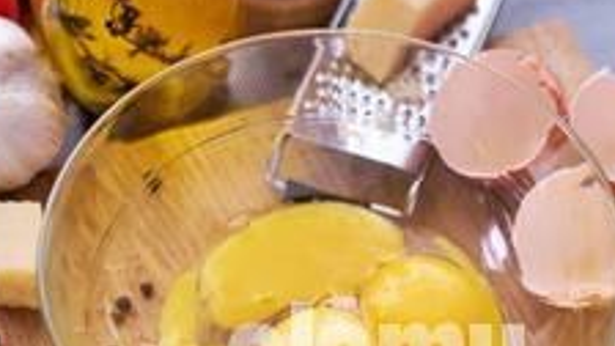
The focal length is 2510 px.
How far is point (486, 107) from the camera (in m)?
0.86
